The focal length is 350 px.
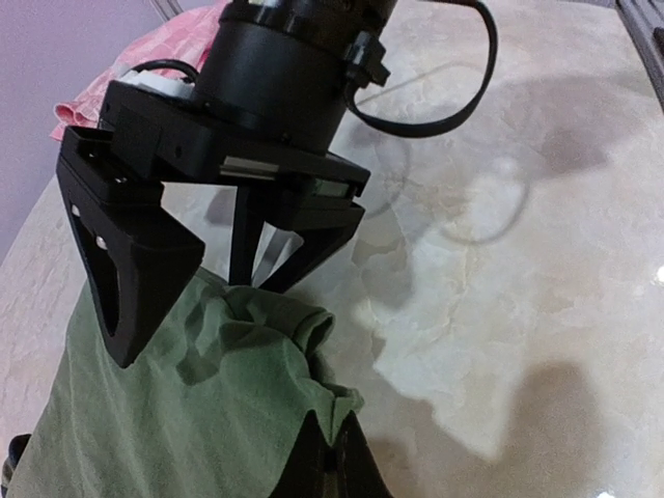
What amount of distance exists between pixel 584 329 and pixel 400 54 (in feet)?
0.846

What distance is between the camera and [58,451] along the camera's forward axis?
15.9cm

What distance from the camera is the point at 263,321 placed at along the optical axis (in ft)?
0.548

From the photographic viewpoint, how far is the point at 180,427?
154mm

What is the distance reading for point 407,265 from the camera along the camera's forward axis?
0.584 ft

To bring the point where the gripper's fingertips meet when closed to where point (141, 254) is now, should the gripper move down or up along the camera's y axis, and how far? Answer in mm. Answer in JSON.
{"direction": "up", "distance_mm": 50}

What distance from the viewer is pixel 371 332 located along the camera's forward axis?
0.166m

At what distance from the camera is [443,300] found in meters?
0.163

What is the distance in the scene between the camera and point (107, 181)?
0.256 ft

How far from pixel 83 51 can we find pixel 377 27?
582 mm

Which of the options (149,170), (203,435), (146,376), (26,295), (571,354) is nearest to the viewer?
(149,170)

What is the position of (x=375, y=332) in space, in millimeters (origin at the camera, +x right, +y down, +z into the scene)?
(22, 43, 166)

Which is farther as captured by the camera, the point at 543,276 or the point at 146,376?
the point at 146,376

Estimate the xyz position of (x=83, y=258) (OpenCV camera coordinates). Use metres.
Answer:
(-0.089, 0.005, 0.106)

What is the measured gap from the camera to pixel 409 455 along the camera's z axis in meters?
0.131

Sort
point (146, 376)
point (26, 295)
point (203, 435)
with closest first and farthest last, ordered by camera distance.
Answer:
point (203, 435) → point (146, 376) → point (26, 295)

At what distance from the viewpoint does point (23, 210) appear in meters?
0.398

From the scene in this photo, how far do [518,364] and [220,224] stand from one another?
0.200 m

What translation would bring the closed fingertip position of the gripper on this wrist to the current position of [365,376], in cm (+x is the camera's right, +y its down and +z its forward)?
(1.6, 0.9, 6.4)

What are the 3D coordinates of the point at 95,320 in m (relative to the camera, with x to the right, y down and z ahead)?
(-0.157, 0.051, 0.199)

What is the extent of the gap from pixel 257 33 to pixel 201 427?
0.171 meters

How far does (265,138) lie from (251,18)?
4.0cm

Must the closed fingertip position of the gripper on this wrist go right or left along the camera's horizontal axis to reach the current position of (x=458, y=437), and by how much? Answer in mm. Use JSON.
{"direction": "right", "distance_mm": 55}

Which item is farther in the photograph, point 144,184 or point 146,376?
point 146,376

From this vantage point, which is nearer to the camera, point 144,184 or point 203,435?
point 144,184

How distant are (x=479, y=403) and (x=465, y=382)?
12 mm

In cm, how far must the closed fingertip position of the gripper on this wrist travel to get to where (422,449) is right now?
6.6
